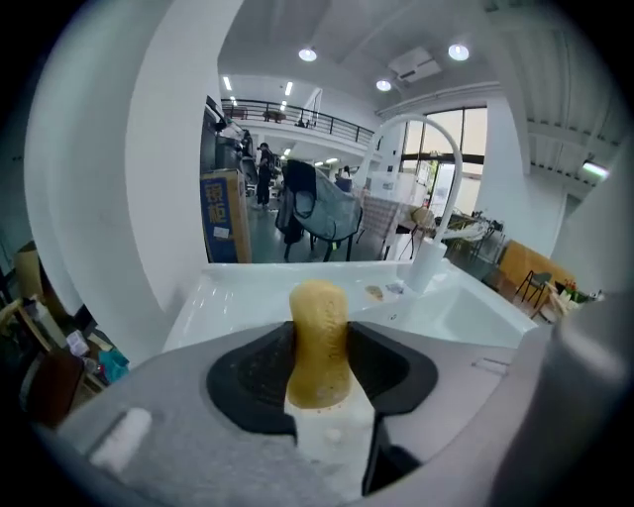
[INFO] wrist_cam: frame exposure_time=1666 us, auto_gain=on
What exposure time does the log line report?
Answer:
1666 us
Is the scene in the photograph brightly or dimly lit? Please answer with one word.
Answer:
Brightly
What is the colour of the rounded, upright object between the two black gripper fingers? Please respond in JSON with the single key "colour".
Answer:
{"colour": "yellow"}
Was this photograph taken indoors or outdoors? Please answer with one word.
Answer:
Indoors
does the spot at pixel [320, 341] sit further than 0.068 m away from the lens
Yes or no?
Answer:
yes
